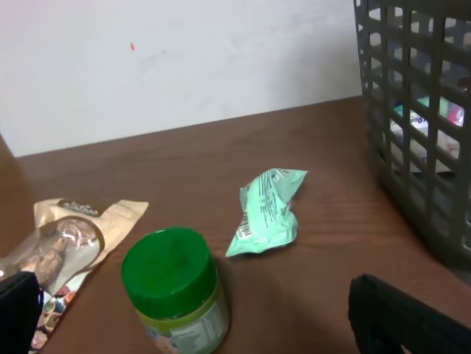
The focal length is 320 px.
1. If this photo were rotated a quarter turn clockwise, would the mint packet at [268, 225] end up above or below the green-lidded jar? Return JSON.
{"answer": "below"}
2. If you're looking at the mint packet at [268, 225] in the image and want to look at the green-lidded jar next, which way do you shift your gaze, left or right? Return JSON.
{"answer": "left"}
